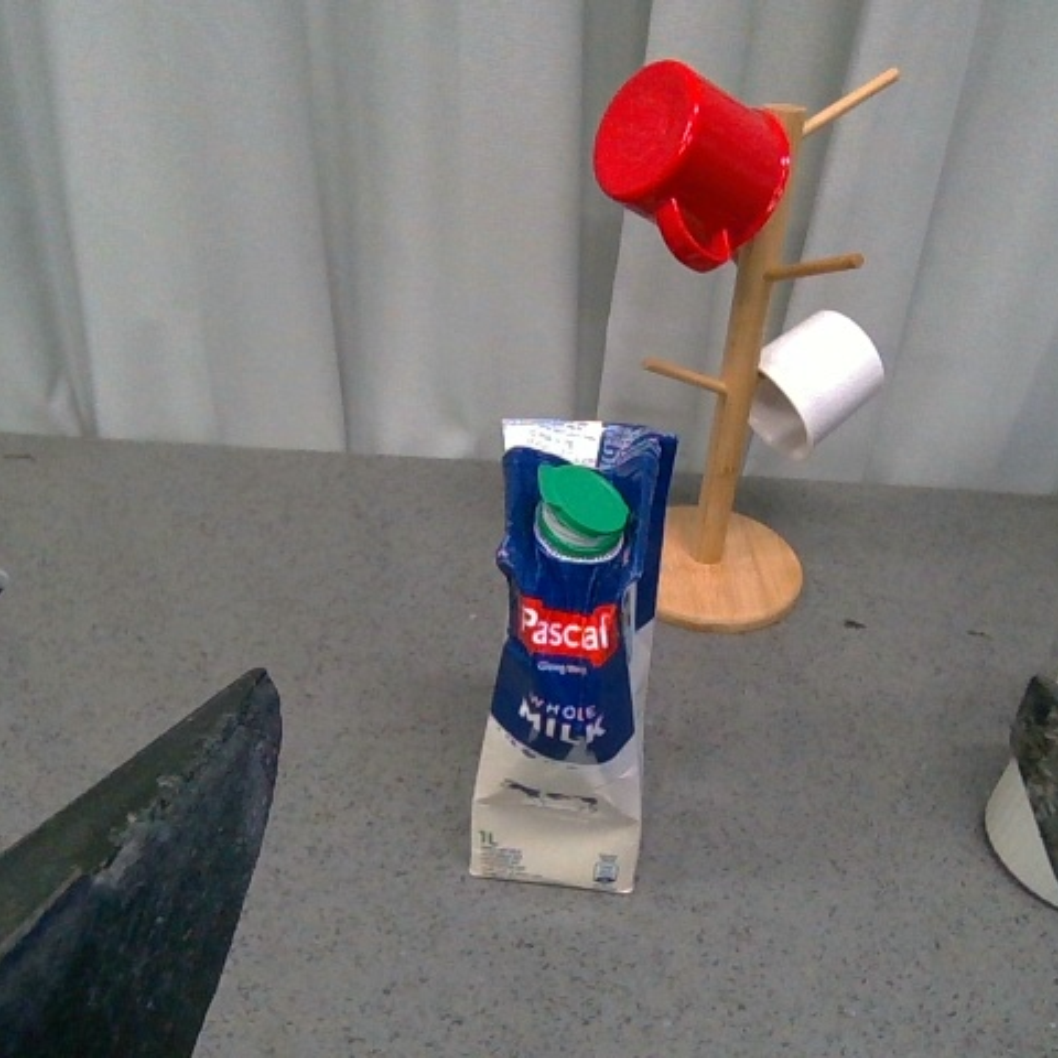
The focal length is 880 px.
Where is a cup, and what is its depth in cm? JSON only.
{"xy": [821, 369], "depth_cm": 51.3}
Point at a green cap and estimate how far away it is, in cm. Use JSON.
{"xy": [583, 516], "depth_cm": 29.2}
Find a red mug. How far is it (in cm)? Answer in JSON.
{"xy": [695, 159], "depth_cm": 38.8}
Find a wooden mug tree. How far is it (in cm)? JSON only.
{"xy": [732, 578], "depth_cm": 58.0}
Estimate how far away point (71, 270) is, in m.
0.650
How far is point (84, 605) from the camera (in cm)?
54.2
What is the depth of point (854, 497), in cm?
70.1
